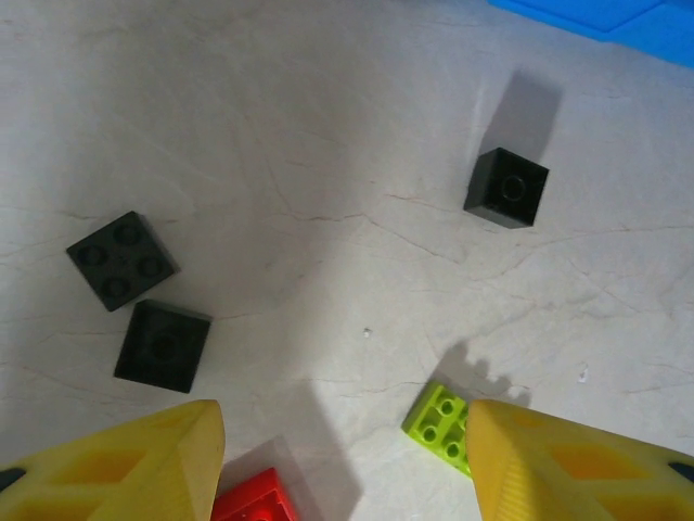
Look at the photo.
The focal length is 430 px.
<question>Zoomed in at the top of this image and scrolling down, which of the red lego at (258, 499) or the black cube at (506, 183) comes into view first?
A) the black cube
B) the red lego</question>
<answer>A) the black cube</answer>
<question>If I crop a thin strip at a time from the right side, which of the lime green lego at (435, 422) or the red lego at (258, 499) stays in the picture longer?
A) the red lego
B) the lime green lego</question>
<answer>A) the red lego</answer>
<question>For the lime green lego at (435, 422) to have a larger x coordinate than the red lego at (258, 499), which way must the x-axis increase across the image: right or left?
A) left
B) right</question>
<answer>B) right</answer>
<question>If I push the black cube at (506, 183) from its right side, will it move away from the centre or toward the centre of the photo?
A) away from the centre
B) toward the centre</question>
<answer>B) toward the centre</answer>
